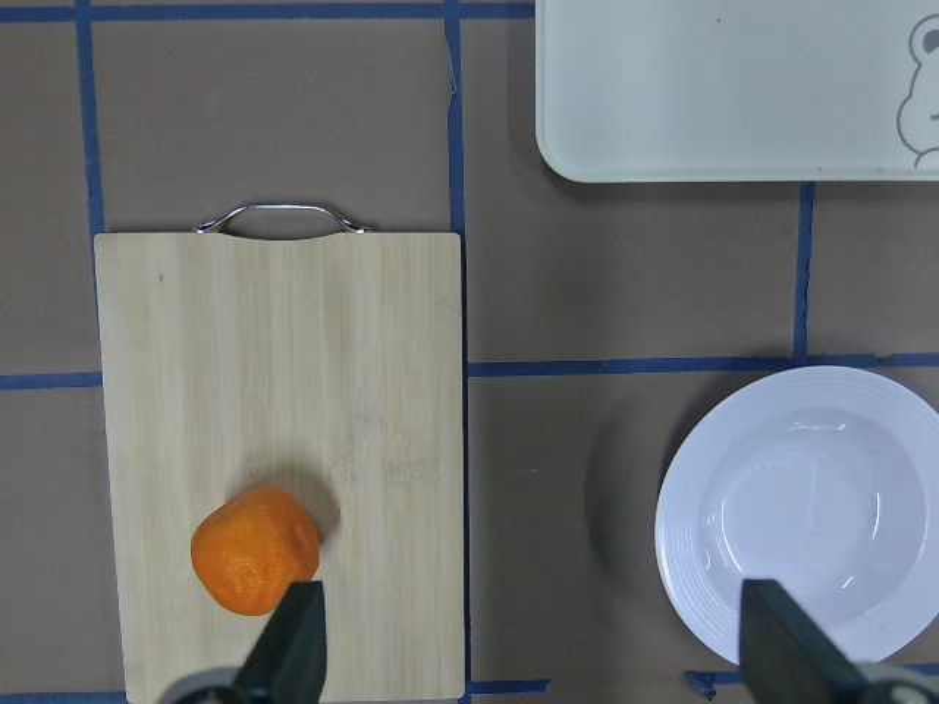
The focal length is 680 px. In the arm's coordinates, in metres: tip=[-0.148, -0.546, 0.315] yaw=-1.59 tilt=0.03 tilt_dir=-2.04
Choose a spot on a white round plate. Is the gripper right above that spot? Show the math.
White round plate: pixel (803, 484)
Going straight down, the gripper lands at: (480, 383)
Error right in the picture ~ 0.232 m
Error up in the picture ~ -0.077 m
Picture right, in the arm's axes = (cos(yaw), sin(yaw)) = (cos(-1.59), sin(-1.59)) = (-0.019, -1.000)
Picture up, in the arm's axes = (-sin(yaw), cos(yaw)) = (1.000, -0.019)
Move = error right * picture right + error up * picture up = 0.232 * (-0.019, -1.000) + (-0.077) * (1.000, -0.019) = (-0.081, -0.231) m
Target = tip + move = (-0.148, -0.546) + (-0.081, -0.231) = (-0.229, -0.777) m
Length of the move = sqrt((-0.081)**2 + (-0.231)**2) = 0.245 m
Lined up (within 0.02 m)? 0.245 >= 0.02, so no
